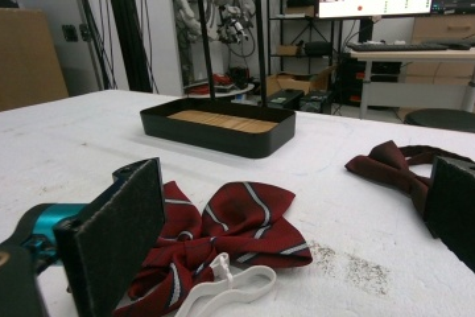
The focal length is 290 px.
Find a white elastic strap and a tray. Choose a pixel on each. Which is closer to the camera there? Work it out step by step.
White elastic strap: pixel (222, 288), depth ~ 14.9 cm
Tray: pixel (260, 135), depth ~ 30.0 cm
Compare the depths: 14.9 < 30.0
Closer: white elastic strap
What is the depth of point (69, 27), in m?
1.958
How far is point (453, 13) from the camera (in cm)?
152.7
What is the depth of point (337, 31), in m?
2.899
